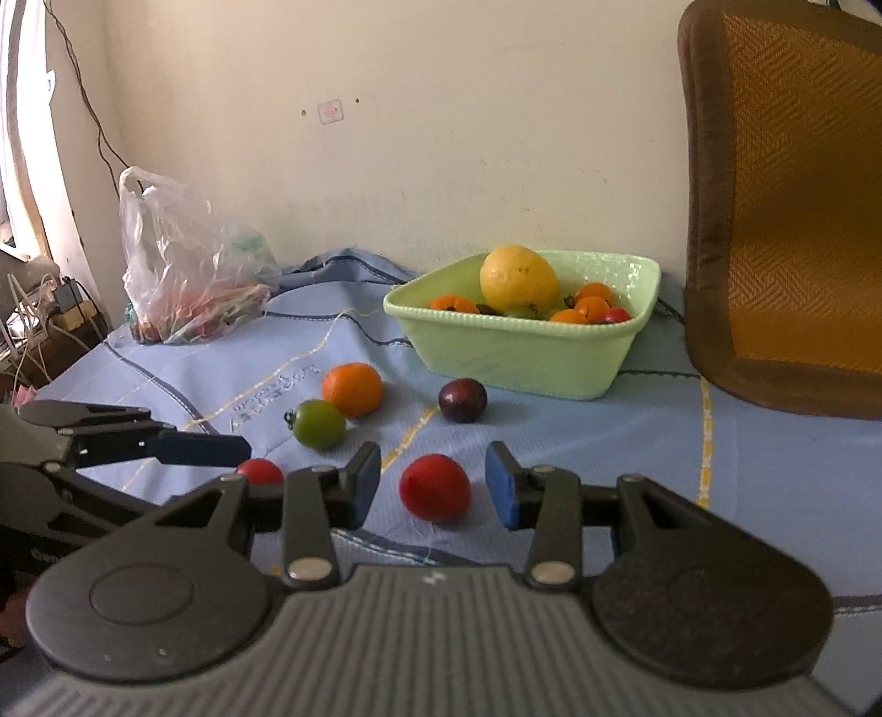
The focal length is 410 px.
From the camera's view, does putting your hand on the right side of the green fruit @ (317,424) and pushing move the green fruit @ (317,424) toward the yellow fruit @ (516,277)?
no

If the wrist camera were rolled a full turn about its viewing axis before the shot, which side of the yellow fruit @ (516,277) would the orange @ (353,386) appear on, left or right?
left

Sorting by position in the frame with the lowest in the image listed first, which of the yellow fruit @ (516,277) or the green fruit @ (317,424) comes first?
the green fruit

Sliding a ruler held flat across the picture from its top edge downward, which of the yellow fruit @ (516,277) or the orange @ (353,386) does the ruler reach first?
the yellow fruit

